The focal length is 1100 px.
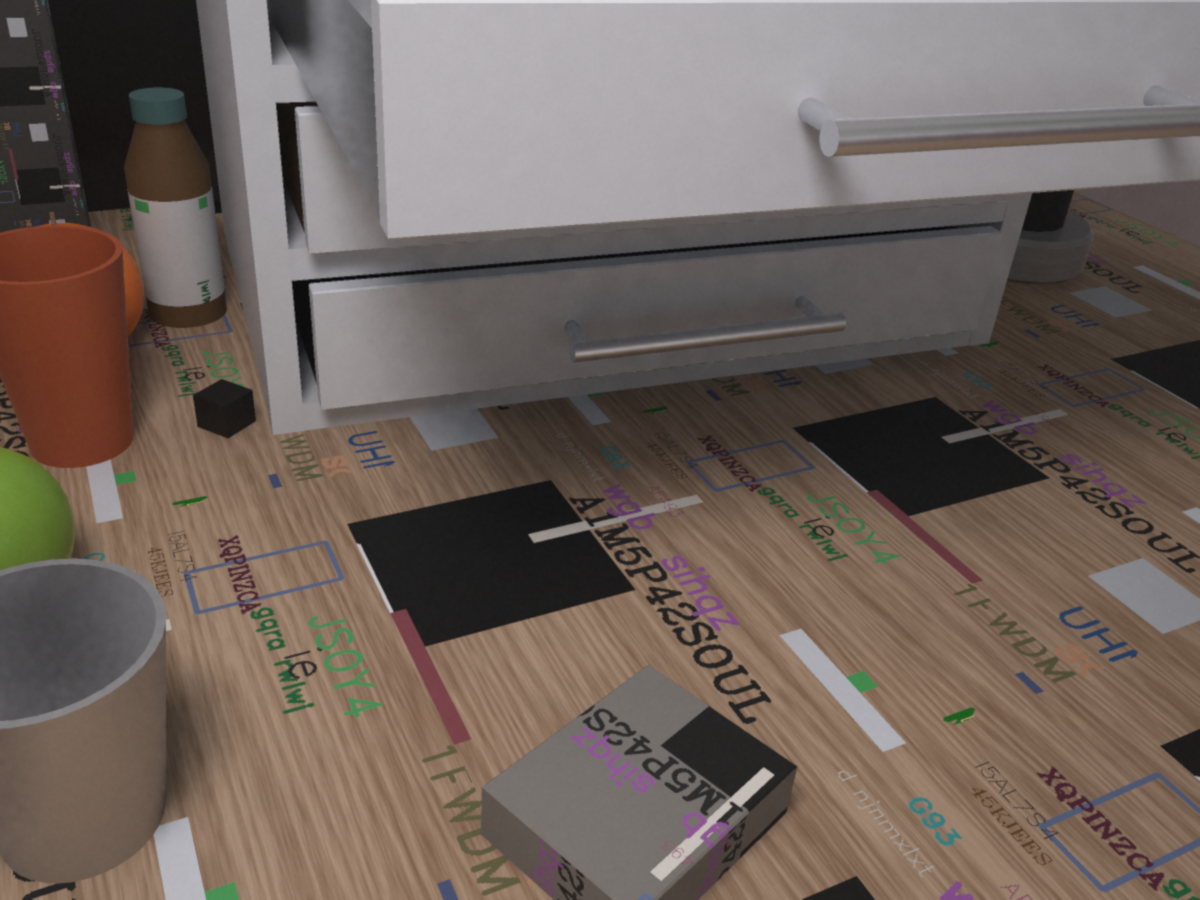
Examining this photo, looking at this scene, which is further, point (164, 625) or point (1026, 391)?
point (1026, 391)

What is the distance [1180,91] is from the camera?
0.41m

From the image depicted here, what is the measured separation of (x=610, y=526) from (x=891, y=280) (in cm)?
26.2

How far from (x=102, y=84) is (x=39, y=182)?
0.35 m

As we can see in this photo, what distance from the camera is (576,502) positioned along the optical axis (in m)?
0.56

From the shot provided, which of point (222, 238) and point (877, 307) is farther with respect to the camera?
point (222, 238)

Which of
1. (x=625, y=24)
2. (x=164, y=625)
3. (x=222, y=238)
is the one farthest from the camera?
(x=222, y=238)

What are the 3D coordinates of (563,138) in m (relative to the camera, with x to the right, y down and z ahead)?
(-0.011, -0.095, 0.336)

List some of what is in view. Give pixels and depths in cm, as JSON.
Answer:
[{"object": "box", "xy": [637, 798], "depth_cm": 37.4}, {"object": "block", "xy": [224, 408], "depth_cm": 58.0}]

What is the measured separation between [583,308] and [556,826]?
0.32 m

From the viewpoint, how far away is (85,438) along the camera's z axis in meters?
0.55

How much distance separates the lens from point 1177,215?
298.5 cm

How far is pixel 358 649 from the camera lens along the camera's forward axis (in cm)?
46.3

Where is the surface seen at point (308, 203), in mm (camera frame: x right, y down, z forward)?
(-139, -118, 526)

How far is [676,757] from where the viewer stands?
15.38 inches

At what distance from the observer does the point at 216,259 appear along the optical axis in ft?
2.27

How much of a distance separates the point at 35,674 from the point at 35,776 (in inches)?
2.58

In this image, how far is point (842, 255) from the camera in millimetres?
657
